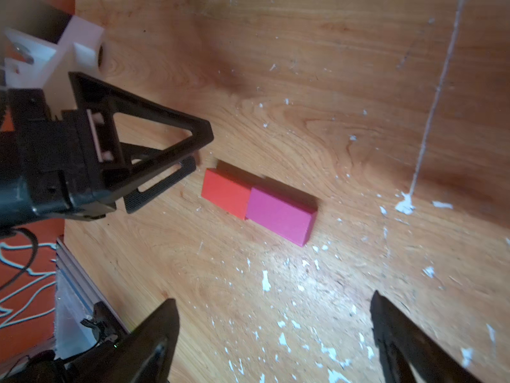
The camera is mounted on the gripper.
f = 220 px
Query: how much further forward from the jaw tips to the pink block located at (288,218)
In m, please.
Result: 0.090 m
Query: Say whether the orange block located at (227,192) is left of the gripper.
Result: yes
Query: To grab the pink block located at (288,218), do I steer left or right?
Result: right
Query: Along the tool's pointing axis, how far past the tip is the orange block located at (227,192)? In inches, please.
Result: 5.0 in
